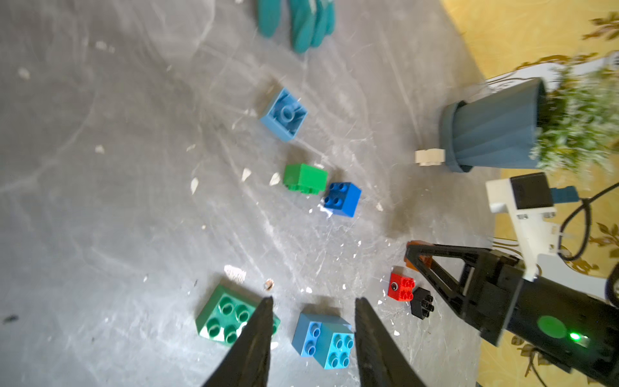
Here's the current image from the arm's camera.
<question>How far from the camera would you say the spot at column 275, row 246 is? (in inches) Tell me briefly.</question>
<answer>Somewhere near 8.6in.</answer>
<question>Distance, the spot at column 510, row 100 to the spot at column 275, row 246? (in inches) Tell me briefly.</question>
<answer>~16.2in</answer>
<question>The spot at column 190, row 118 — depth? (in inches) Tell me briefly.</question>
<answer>6.8in, roughly.</answer>
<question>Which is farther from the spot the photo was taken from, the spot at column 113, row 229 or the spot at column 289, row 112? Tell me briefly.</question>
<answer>Farther: the spot at column 289, row 112</answer>
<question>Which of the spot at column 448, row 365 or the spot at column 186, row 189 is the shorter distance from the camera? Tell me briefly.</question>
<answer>the spot at column 186, row 189</answer>
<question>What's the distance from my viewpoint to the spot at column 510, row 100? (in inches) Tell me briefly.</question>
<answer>About 13.3in.</answer>
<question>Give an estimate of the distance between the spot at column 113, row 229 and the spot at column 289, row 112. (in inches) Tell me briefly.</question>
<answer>About 6.2in apart.</answer>
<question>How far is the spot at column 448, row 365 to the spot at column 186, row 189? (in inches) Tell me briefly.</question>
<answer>roughly 22.8in</answer>
